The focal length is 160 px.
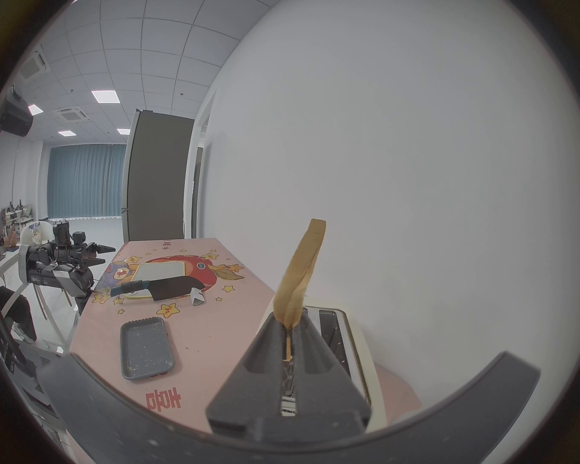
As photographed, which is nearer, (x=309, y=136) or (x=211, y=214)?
(x=309, y=136)

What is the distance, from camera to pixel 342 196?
0.325 m

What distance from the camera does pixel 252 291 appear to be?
50.4 centimetres

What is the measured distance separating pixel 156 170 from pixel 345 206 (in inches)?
53.67

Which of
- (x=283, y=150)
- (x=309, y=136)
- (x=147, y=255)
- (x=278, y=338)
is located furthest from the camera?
(x=147, y=255)

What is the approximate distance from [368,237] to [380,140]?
19.2cm

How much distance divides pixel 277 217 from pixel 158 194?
113.5cm

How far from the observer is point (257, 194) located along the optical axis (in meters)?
0.597

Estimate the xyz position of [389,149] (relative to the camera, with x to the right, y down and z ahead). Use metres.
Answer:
(0.185, -0.152, 0.243)

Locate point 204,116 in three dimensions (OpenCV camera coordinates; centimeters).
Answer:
(-144.0, -194.2, 207.9)

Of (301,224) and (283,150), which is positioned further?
(283,150)

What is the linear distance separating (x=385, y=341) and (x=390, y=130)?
41.1 cm

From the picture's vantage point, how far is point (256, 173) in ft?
1.960

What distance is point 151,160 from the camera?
889 mm

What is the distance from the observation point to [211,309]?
0.376 m

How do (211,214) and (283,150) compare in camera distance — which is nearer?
(283,150)

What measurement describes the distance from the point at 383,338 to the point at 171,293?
0.547 meters

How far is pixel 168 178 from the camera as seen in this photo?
1010 millimetres

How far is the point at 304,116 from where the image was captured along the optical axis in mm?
396

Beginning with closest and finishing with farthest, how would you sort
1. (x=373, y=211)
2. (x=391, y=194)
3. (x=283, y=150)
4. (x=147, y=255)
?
(x=391, y=194)
(x=373, y=211)
(x=283, y=150)
(x=147, y=255)

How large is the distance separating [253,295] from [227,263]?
10.52 inches

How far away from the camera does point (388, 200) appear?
25.2 centimetres

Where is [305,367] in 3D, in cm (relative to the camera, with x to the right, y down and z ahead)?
(0.6, 5.4, 5.0)
